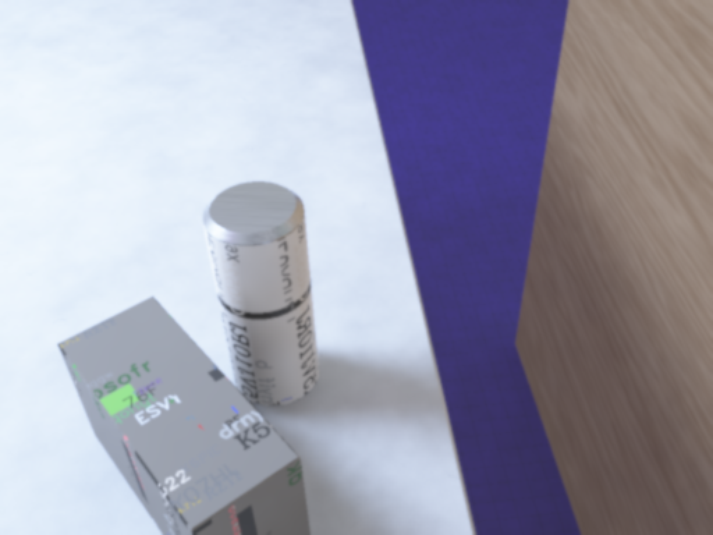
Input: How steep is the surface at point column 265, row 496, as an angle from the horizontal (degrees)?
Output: 90
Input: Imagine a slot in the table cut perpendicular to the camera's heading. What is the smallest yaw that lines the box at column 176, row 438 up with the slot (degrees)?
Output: 51
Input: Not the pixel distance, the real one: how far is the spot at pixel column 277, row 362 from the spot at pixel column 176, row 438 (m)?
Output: 0.10
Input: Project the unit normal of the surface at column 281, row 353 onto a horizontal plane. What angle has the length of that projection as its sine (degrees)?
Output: 90
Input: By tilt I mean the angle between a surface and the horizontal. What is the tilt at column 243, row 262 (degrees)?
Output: 90
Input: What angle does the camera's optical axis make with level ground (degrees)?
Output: 41
